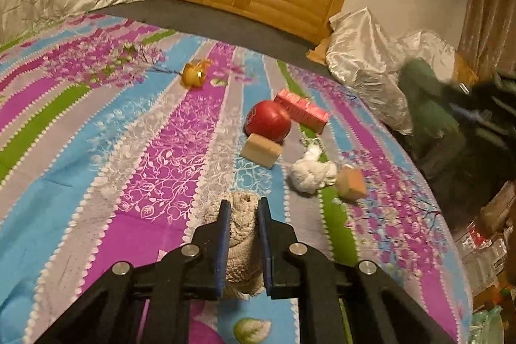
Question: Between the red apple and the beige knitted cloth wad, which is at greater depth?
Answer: The red apple.

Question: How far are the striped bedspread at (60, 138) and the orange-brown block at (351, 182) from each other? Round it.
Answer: Approx. 42 centimetres.

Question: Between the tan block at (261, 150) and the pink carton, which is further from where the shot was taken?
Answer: The pink carton.

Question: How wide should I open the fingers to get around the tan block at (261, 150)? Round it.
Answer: Approx. 5 centimetres.

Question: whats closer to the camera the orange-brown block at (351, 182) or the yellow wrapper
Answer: The orange-brown block.

